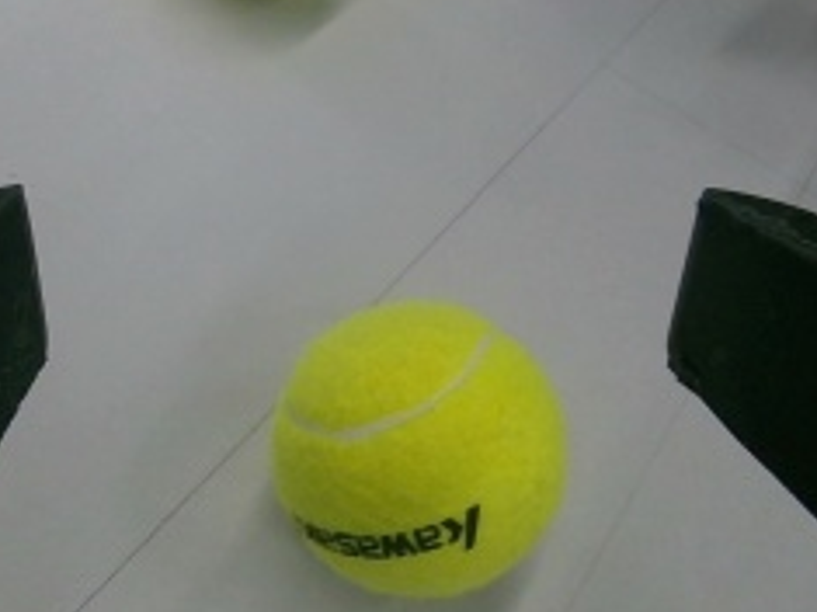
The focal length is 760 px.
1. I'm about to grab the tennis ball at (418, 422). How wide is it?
I'd say 6.2 cm.
